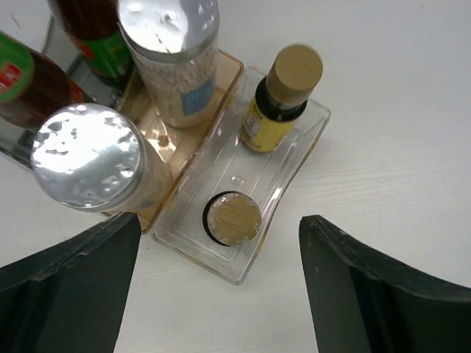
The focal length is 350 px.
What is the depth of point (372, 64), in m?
0.362
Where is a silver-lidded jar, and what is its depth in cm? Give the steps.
Position in the image: (167, 8)
Endpoints: (128, 45), (217, 45)
Size in pixels = 217 - 128 = 89 px
Physical size ≈ 5.3 cm
Depth = focal length * physical size / size in pixels = 350 * 5.3 / 89 = 20.8 cm
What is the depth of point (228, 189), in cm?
33.8
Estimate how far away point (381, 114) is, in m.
0.356
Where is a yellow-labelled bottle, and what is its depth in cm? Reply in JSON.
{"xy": [277, 105], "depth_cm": 22.6}
